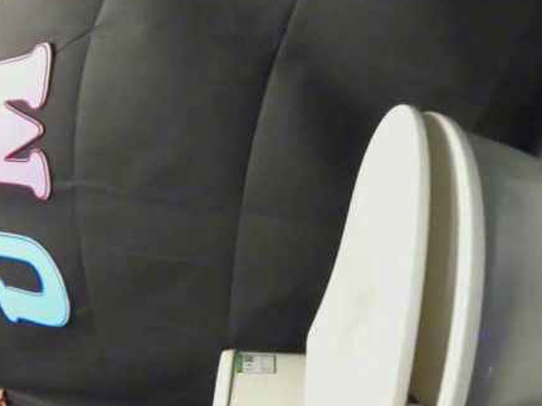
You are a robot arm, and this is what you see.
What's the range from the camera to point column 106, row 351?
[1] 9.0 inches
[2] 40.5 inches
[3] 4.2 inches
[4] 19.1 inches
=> 2
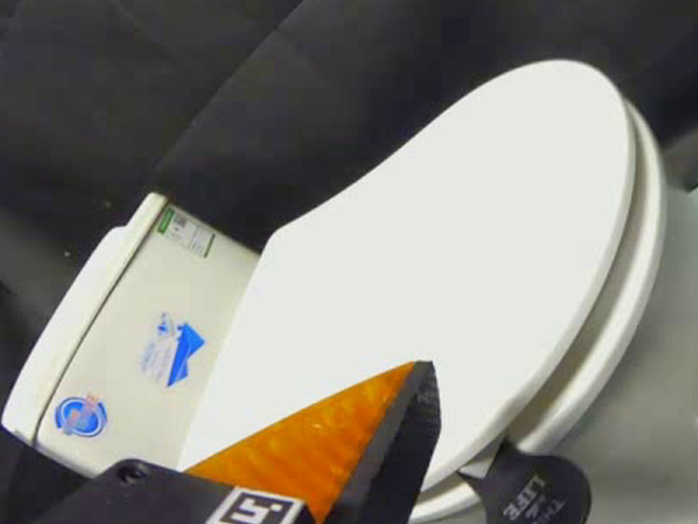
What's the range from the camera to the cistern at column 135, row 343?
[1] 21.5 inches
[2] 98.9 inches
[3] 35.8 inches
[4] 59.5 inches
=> 1
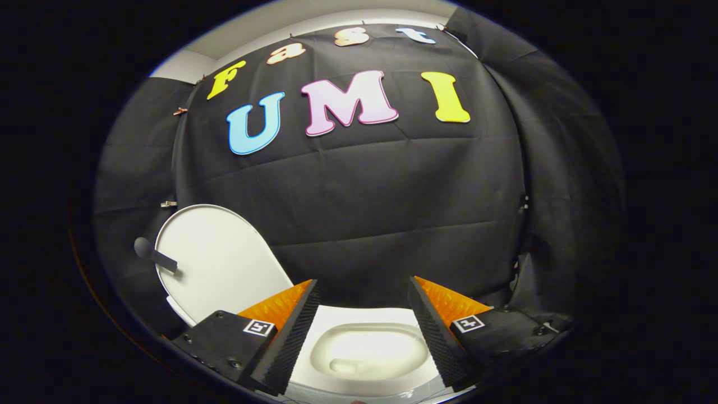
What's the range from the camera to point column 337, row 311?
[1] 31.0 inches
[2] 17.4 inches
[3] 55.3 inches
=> 2
